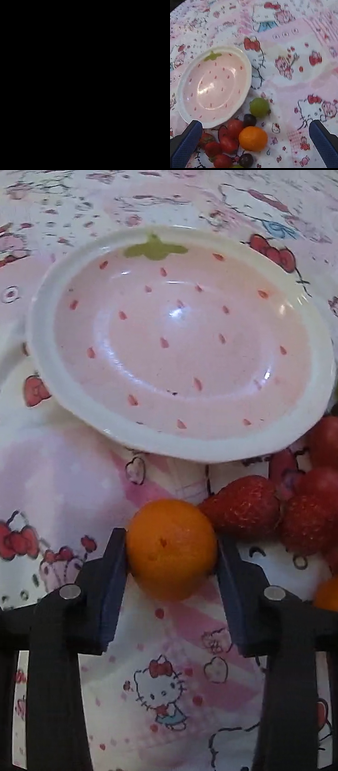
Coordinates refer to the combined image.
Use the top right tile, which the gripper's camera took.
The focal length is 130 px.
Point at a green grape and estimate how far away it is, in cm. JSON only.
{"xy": [259, 107], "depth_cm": 20.6}
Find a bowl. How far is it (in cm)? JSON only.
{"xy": [247, 72], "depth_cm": 25.6}
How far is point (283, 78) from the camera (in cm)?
23.8
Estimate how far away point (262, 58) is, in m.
0.268
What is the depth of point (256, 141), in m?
0.173
